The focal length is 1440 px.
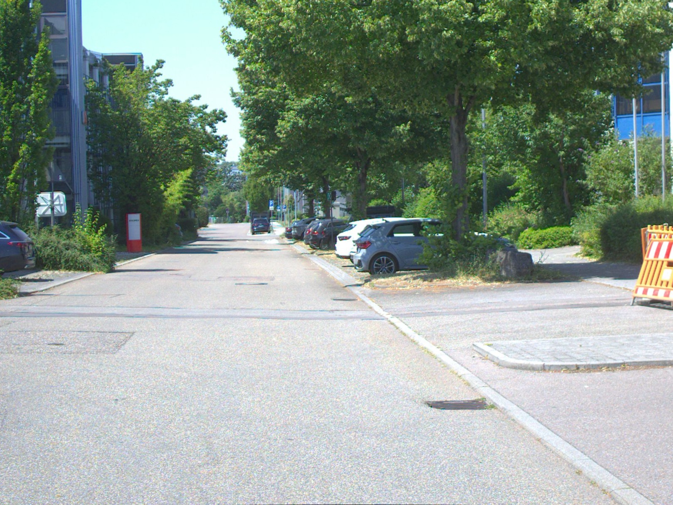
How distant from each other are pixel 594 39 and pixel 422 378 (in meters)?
16.7

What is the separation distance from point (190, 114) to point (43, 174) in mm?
29452

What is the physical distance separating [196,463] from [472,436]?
2226mm

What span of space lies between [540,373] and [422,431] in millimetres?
3463

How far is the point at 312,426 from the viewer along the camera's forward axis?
11.0 metres

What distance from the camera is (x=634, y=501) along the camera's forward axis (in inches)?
309

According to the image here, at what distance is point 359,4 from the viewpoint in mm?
28889

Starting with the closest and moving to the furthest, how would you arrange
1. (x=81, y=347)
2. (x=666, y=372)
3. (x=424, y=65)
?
(x=666, y=372)
(x=81, y=347)
(x=424, y=65)

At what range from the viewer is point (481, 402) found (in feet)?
40.8

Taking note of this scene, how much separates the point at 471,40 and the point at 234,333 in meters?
10.2

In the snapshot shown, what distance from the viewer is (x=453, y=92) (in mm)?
30677

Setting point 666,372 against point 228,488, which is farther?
point 666,372

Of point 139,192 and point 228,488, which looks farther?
point 139,192

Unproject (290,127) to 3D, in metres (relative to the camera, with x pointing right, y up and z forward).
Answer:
(-1.89, 5.10, 59.28)

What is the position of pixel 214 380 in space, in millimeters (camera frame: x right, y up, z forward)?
(-1184, -1228, 13984)

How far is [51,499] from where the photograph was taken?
798 centimetres

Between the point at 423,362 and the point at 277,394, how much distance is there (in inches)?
128

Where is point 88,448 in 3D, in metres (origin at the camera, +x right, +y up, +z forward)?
(-1.69, -1.33, 9.83)

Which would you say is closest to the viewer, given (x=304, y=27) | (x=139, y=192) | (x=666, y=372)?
(x=666, y=372)

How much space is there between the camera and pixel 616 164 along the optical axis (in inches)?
1578

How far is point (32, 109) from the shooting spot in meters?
41.6

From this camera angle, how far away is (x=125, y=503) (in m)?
7.90

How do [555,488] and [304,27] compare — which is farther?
[304,27]
